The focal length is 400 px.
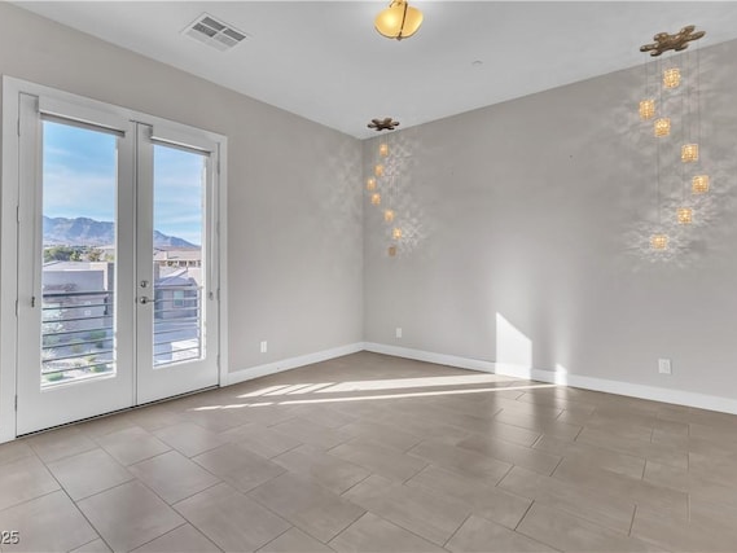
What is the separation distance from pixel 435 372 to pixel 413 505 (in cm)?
281

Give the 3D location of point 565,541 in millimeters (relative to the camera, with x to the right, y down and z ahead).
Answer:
(911, 1232, 1865)

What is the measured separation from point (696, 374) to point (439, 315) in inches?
104

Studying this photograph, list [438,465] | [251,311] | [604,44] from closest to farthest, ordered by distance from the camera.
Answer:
[438,465]
[604,44]
[251,311]

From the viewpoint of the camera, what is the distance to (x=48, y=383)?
9.91 ft

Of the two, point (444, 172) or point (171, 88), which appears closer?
point (171, 88)

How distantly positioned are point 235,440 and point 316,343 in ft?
8.12

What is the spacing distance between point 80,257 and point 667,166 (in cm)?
522

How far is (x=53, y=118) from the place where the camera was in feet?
10.0

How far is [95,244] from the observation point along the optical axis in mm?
3277

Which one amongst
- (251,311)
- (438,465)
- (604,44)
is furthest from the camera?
(251,311)

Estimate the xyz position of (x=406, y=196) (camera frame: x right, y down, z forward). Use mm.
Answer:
(519, -1127, 5583)

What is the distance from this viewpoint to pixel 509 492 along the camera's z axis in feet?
7.43

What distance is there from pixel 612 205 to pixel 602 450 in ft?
7.93

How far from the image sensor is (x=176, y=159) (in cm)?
384

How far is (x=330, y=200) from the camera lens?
5.53 m

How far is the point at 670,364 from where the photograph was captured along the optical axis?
3755mm

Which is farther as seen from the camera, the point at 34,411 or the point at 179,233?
the point at 179,233

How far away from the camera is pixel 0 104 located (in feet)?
9.24

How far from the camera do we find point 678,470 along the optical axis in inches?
99.7

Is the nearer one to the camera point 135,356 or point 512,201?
point 135,356

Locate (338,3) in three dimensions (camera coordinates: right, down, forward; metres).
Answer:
(-0.22, -2.01, 2.92)

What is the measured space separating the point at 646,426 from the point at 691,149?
2402mm
